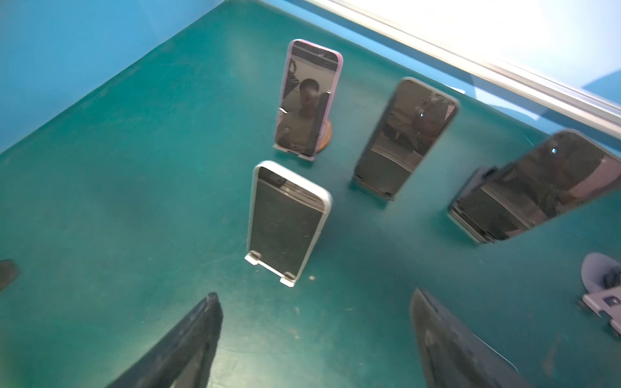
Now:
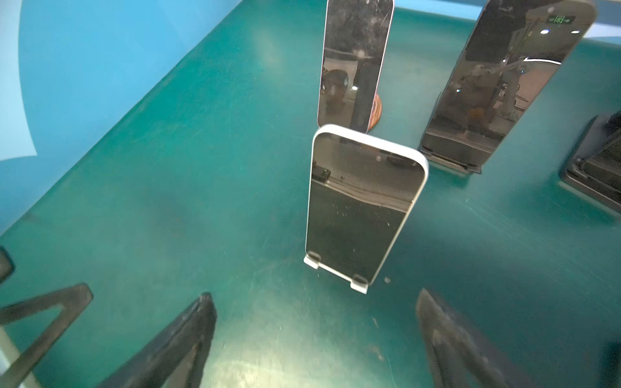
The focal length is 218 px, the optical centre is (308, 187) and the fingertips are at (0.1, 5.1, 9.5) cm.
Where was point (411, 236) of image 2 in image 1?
[336, 244]
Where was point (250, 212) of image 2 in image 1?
[203, 211]
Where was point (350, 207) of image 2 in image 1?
[282, 220]
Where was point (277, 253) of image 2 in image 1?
[224, 250]
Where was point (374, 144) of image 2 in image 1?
[295, 181]
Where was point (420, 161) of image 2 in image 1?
[324, 198]
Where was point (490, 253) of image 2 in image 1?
[391, 262]
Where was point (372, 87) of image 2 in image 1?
[319, 120]
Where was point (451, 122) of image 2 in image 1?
[376, 158]
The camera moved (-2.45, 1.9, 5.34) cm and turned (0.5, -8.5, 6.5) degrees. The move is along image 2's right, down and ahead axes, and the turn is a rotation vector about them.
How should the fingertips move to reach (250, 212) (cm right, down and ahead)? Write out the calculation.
Same point in image 1: (203, 211)
Lens distortion: small
With the camera's turn undone = (203, 211) rotated by (-0.5, 8.5, -6.5) degrees = (244, 221)
Disparity in y = 221 − 212 = 9 px, too small to triangulate
Depth by eye ≈ 28.8 cm
Right of the camera ≈ -7.7 cm
Down from the camera ≈ 3.0 cm
From the fingertips = (right, down, depth) − fingertips = (-7.7, 3.0, 28.8) − (0.1, 5.1, 9.5) = (-7.8, -2.1, 19.3) cm
Between the fingers? no
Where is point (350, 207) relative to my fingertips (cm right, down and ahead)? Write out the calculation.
Same point in image 1: (282, 220)
Lens distortion: small
With the camera's turn undone = (282, 220) rotated by (-0.5, 8.5, -6.5) degrees = (318, 223)
Disparity in x = 318 − 350 = -32 px
Pixels from centre = 318 − 308 = 10 px
Depth = (focal length × move right − pixels from centre × move ahead) / disparity = (218 × (-2.45) − 10 × 5.34) / (-32) = (-534.1 − 53.4) / (-32) = -587.5 / (-32) = 18.4 cm
Right of the camera ≈ 3.5 cm
Down from the camera ≈ 1.5 cm
From the fingertips = (right, down, depth) − fingertips = (3.5, 1.5, 18.4) − (0.1, 5.1, 9.5) = (3.4, -3.6, 8.9) cm
Between the fingers? no
